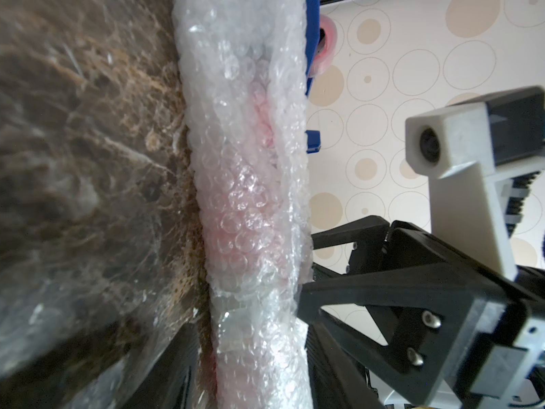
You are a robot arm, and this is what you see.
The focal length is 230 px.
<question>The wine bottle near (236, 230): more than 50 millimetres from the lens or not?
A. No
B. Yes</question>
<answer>B</answer>
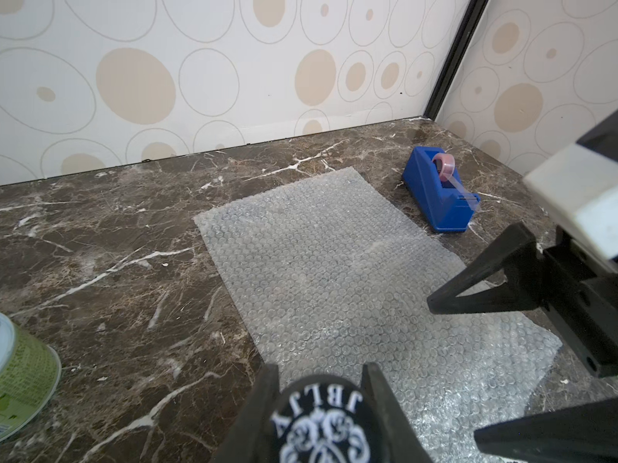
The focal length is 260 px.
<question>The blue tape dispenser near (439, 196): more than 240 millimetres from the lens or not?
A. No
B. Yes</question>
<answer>B</answer>
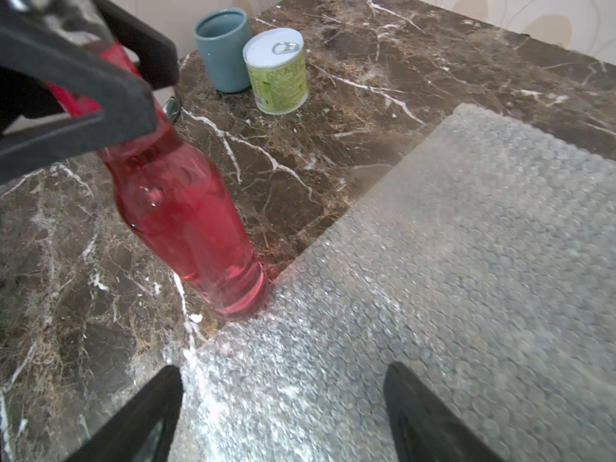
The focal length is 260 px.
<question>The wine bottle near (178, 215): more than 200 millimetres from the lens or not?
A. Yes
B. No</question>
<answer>B</answer>
